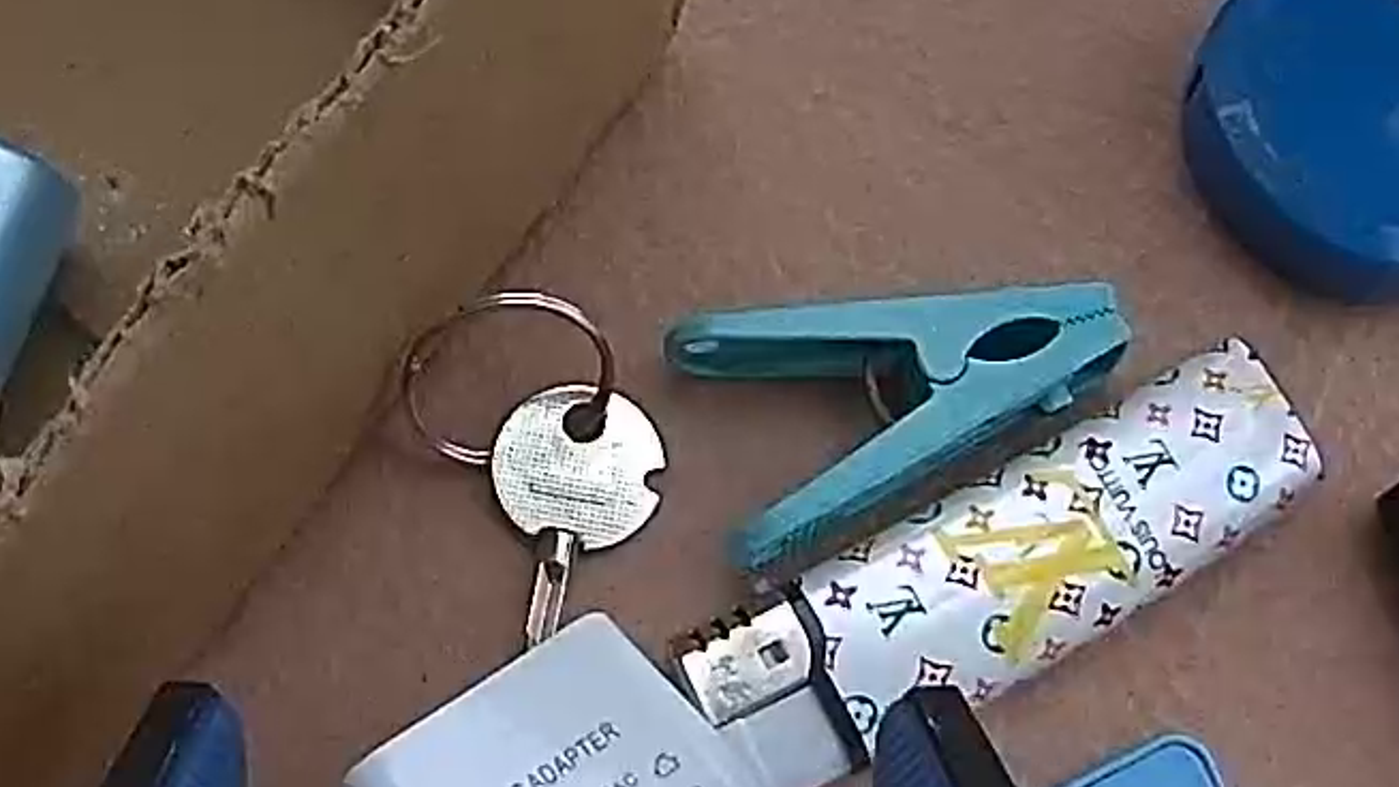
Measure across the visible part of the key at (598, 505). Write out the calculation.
True span ≈ 1.8 cm
Edge pixels: (512, 523), (657, 493)
Span in the image = sqrt((657 - 512)^2 + (523 - 493)^2) = 148 px
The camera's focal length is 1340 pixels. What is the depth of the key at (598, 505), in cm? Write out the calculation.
Depth = focal length * true span / span in the image = 1340 * 1.8 / 148 = 16.3 cm
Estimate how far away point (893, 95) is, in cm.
17.9
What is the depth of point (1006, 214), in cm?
17.0
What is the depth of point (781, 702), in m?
0.140
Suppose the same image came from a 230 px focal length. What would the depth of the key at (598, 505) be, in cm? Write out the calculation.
Depth = focal length * true span / span in the image = 230 * 1.8 / 148 = 2.8 cm
